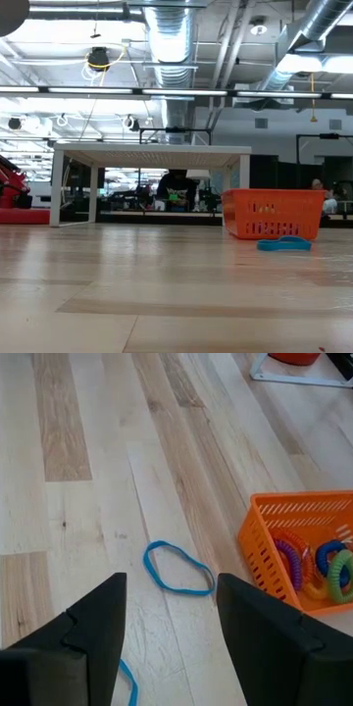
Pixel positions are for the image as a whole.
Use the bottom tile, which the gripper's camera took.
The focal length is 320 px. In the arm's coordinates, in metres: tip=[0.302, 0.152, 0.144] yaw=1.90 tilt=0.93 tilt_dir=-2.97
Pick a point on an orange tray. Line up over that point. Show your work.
Orange tray: pixel (338, 554)
Spot straight below the gripper: (111, 665)
Error right in the picture ~ 0.209 m
Error up in the picture ~ 0.101 m
Picture right, in the arm's axes = (cos(yaw), sin(yaw)) = (cos(1.90), sin(1.90)) = (-0.323, 0.946)
Picture up, in the arm's axes = (-sin(yaw), cos(yaw)) = (-0.946, -0.323)
Move = error right * picture right + error up * picture up = 0.209 * (-0.323, 0.946) + 0.101 * (-0.946, -0.323) = (-0.163, 0.165) m
New position = tip + move = (0.302, 0.152) + (-0.163, 0.165) = (0.139, 0.317) m
Distance to move = sqrt((-0.163)**2 + 0.165**2) = 0.232 m
Lined up already (within 0.02 m)? 0.232 >= 0.02, so no
